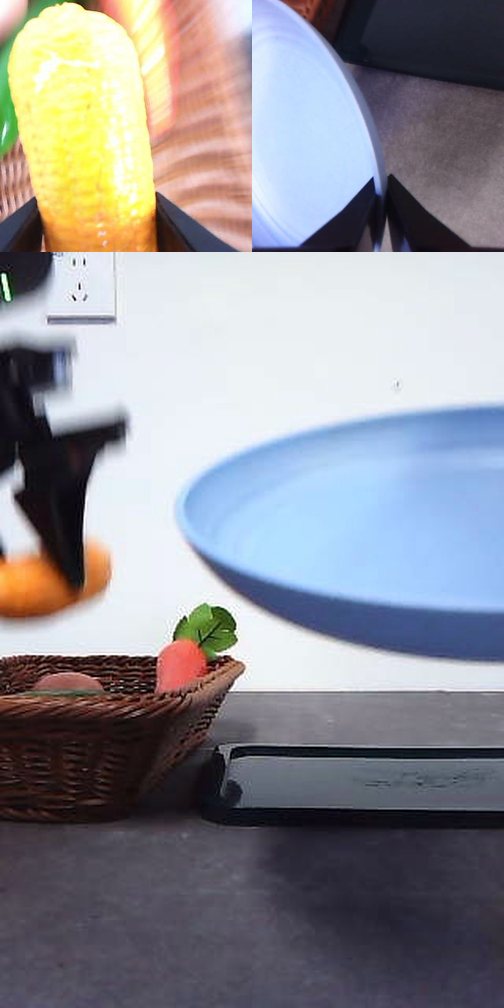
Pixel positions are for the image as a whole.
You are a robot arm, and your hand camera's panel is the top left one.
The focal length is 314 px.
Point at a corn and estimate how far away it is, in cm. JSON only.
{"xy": [84, 161], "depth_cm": 8.9}
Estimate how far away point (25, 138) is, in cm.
9.8
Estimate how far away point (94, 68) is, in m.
0.089
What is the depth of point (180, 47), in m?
0.214
